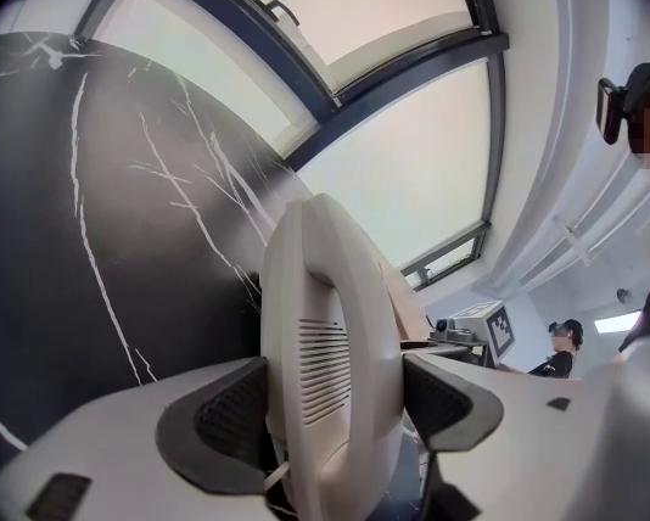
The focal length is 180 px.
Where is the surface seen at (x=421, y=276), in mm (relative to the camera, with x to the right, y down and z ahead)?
(1273, 212, 2225)

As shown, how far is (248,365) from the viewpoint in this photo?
92 millimetres

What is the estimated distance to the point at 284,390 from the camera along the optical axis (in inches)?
3.69

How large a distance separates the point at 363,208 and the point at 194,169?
1.031 m

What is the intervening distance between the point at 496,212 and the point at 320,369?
79.21 inches

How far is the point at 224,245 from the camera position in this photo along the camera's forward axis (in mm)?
139

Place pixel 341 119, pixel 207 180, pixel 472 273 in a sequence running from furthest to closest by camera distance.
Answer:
pixel 472 273, pixel 341 119, pixel 207 180

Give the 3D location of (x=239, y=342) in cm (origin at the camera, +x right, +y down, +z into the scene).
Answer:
(-5.5, 5.1, 10.5)

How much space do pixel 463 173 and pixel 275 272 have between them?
4.713 feet

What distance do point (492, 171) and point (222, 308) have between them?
1.685 meters

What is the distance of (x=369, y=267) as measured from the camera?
0.101 m

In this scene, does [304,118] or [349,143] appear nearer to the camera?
[304,118]

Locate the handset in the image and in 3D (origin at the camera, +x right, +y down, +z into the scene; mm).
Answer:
(328, 321), at (2, 39, 112)

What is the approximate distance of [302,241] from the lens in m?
0.115

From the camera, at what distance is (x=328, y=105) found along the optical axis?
544 mm

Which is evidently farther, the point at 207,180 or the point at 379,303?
the point at 207,180

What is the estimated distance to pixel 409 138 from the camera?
76.1cm

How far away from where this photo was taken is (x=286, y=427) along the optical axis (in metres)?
0.086
